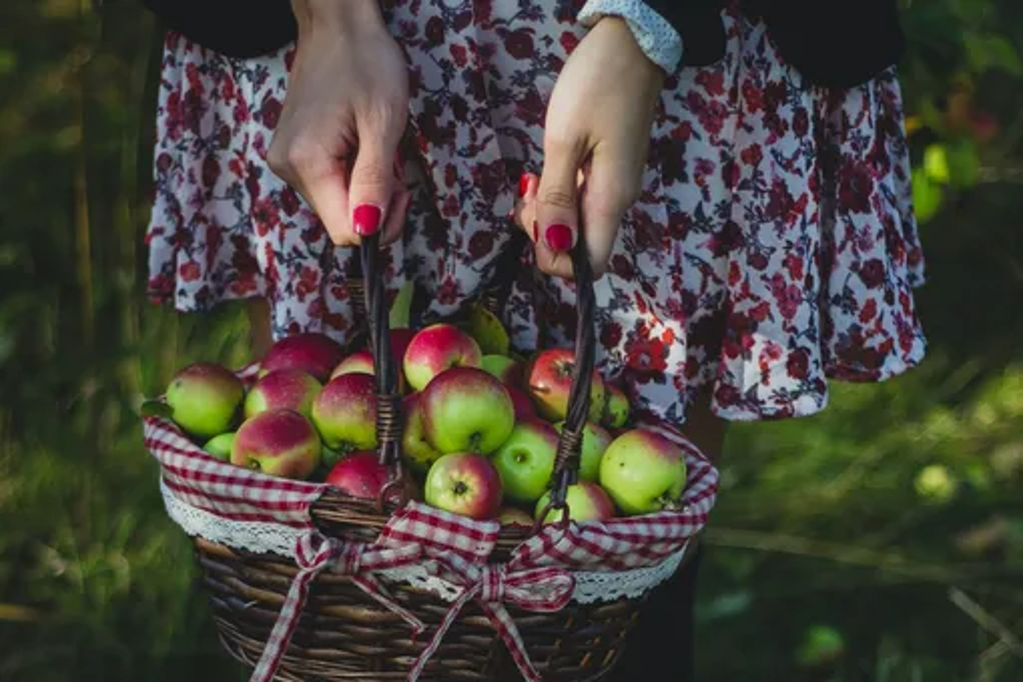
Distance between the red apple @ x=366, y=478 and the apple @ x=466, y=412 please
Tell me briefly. The distance separating the red apple @ x=366, y=478 and the apple @ x=466, y=412 is roughly 0.08 m.
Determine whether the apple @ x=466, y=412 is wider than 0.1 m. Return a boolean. false
